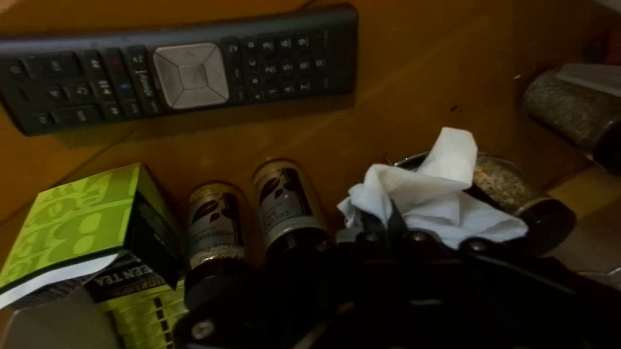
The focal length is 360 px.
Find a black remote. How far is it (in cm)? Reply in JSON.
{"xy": [110, 78], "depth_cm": 18.8}
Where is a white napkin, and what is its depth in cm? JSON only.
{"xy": [400, 184], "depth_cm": 16.2}
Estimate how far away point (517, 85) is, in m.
0.285
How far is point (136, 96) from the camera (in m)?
0.197
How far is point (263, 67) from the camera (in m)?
0.202
